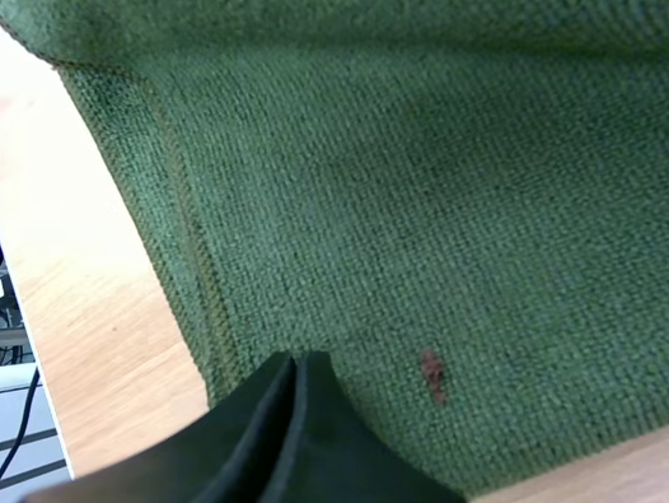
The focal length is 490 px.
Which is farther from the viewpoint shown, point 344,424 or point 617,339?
point 617,339

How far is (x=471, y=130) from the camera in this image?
0.384 ft

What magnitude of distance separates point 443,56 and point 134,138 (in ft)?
0.309

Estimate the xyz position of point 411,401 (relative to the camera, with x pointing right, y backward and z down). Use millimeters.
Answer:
(18, -114, 35)

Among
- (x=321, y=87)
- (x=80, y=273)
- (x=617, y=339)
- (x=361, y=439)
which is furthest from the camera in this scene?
(x=80, y=273)

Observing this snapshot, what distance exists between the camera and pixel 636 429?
0.098 m

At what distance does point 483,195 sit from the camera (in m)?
0.115

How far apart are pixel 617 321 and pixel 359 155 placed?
7.1 centimetres

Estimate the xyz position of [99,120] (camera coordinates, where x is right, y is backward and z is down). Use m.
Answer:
(-0.072, -0.153, -0.041)

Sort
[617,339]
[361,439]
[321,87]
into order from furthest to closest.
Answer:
[321,87], [617,339], [361,439]

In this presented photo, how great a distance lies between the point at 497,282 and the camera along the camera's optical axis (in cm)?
11.1

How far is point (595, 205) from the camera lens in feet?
0.350

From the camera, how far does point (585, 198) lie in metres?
0.108

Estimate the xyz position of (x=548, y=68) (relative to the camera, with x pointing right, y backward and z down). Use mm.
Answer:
(50, -110, -42)

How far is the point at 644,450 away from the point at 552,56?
93mm

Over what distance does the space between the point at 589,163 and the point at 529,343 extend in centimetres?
4.3

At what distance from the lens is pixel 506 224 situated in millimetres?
112

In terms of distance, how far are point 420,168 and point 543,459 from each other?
71 millimetres

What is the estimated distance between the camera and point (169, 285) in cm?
14.3

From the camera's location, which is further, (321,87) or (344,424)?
(321,87)

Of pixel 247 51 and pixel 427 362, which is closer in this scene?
pixel 427 362

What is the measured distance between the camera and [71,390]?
0.567 feet

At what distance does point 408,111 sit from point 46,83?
0.491 ft
